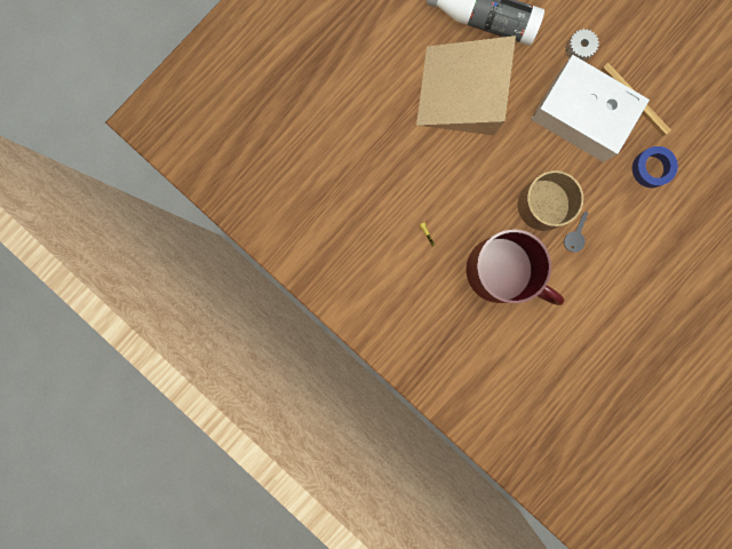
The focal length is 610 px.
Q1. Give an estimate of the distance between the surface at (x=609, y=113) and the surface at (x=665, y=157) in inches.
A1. 4.0

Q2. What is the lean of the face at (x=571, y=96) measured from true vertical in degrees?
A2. 90

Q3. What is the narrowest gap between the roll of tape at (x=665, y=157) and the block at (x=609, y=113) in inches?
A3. 1.3

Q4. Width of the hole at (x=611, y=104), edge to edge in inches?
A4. 0.6

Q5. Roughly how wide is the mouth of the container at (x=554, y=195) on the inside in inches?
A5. 2.5

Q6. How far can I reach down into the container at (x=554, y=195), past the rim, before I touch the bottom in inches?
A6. 1.9

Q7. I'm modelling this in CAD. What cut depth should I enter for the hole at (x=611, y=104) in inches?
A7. 0.7

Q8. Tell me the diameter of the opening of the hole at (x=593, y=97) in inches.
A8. 0.4

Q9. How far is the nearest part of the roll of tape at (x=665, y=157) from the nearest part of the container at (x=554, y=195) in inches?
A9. 3.5

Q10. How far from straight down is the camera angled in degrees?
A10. 2

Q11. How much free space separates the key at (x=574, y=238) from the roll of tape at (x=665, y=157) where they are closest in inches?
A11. 3.0

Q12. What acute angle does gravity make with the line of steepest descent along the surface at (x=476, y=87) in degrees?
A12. 58

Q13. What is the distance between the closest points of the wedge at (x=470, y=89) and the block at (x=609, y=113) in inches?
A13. 1.8

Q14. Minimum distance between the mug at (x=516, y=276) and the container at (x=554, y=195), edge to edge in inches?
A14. 1.0

